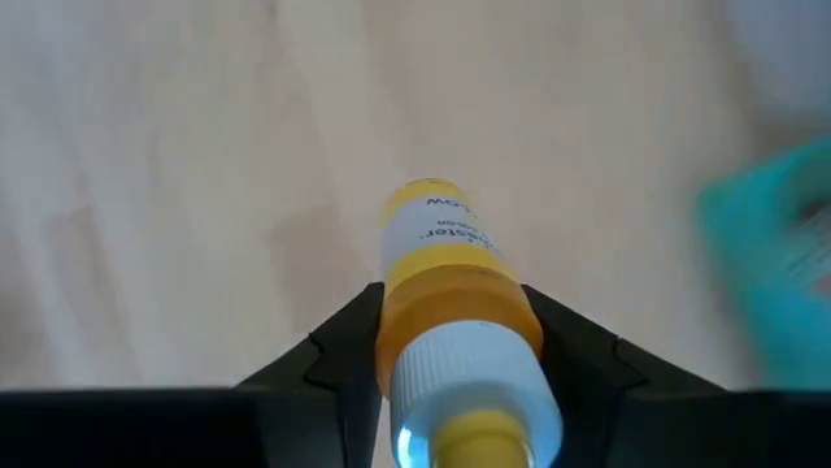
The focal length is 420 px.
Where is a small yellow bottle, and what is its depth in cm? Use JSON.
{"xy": [462, 384], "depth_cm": 6.5}
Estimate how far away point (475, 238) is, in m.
0.100
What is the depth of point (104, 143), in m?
0.249
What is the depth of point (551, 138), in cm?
24.3
